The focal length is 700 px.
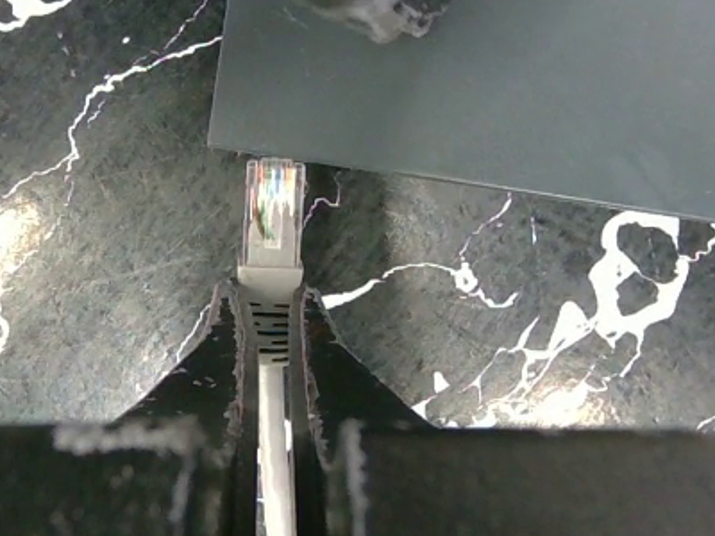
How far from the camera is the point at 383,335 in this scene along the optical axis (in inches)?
6.64

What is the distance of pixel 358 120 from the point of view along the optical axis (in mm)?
133

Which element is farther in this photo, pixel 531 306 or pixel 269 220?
pixel 531 306

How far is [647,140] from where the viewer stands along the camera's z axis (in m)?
0.14

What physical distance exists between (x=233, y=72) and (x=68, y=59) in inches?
1.93

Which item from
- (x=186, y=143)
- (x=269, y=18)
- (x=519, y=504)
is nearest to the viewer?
(x=519, y=504)

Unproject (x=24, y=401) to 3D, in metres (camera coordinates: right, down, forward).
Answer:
(-0.081, 0.032, 0.164)

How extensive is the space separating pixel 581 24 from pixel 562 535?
0.404 ft

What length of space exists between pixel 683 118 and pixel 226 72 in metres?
0.09

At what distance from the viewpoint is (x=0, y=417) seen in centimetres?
16.4

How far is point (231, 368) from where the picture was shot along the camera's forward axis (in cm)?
9.7

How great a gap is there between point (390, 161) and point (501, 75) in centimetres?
2.7

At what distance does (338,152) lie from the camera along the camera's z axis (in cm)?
13.4

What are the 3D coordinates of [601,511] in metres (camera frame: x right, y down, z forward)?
(0.011, 0.011, 0.033)

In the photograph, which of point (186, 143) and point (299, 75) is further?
point (186, 143)

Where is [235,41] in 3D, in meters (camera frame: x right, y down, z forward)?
(-0.023, -0.043, 0.129)

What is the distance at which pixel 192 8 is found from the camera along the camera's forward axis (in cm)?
15.3

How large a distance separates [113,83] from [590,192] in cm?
10.6

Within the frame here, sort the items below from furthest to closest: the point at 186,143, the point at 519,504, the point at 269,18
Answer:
the point at 186,143
the point at 269,18
the point at 519,504

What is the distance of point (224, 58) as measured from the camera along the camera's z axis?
0.13 meters

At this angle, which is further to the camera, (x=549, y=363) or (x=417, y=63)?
(x=549, y=363)

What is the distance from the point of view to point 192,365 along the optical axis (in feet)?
0.32
